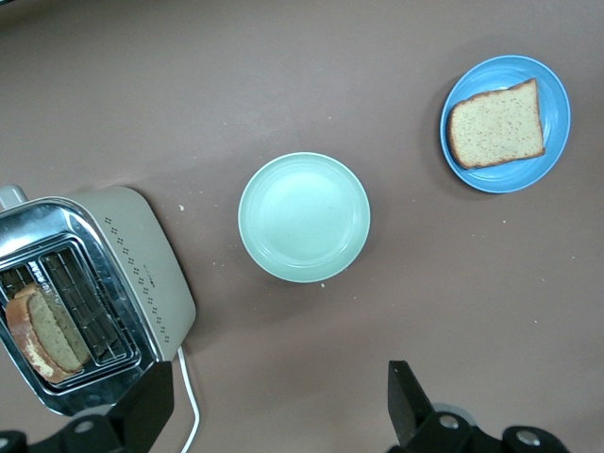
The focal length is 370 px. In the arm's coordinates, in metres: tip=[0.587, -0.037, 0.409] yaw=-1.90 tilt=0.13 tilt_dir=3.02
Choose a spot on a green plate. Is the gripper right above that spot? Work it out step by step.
Green plate: at (304, 218)
Where the gripper would land: (290, 214)
Offset right in the picture ≈ 0.021 m
Offset up in the picture ≈ -0.008 m
Picture right, in the arm's axes = (cos(yaw), sin(yaw)) = (cos(-1.90), sin(-1.90)) = (-0.323, -0.946)
Picture up, in the arm's axes = (-sin(yaw), cos(yaw)) = (0.946, -0.323)
Move = offset right × picture right + offset up × picture up = 0.021 × (-0.323, -0.946) + (-0.008) × (0.946, -0.323) = (-0.014, -0.017) m
Target = tip + move = (0.587, -0.037) + (-0.014, -0.017) = (0.573, -0.054) m
Distance to move = √((-0.014)² + (-0.017)²) = 0.022 m
Lined up (within 0.02 m)? 0.022 ≥ 0.02, so no
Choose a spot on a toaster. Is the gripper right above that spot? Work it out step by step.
Toaster: at (91, 293)
Where the gripper would land: (290, 214)
Offset right in the picture ≈ -0.238 m
Offset up in the picture ≈ -0.064 m
Picture right, in the arm's axes = (cos(yaw), sin(yaw)) = (cos(-1.90), sin(-1.90)) = (-0.323, -0.946)
Picture up, in the arm's axes = (-sin(yaw), cos(yaw)) = (0.946, -0.323)
Move = offset right × picture right + offset up × picture up = -0.238 × (-0.323, -0.946) + (-0.064) × (0.946, -0.323) = (0.016, 0.246) m
Target = tip + move = (0.587, -0.037) + (0.016, 0.246) = (0.603, 0.209) m
Distance to move = √(0.016² + 0.246²) = 0.247 m
Lined up (within 0.02 m)? 0.247 ≥ 0.02, so no
